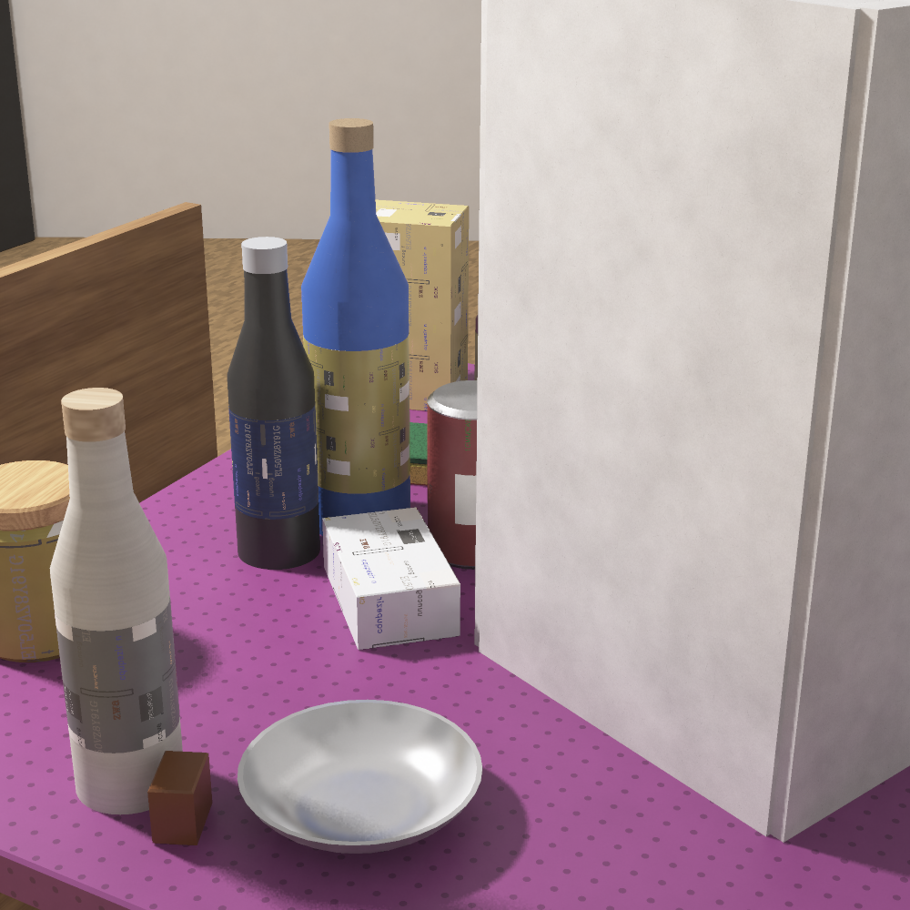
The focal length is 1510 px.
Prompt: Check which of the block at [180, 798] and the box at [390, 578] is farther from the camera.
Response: The box is further away.

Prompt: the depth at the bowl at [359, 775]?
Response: Close to 84.8 centimeters.

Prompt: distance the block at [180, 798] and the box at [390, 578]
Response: approx 24.3 centimeters

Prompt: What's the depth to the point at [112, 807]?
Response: Close to 82.0 centimeters.

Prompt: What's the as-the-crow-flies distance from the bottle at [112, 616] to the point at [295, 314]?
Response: It's about 300.7 centimeters.

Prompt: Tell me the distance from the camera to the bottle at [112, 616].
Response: Looks like 77.2 centimeters.

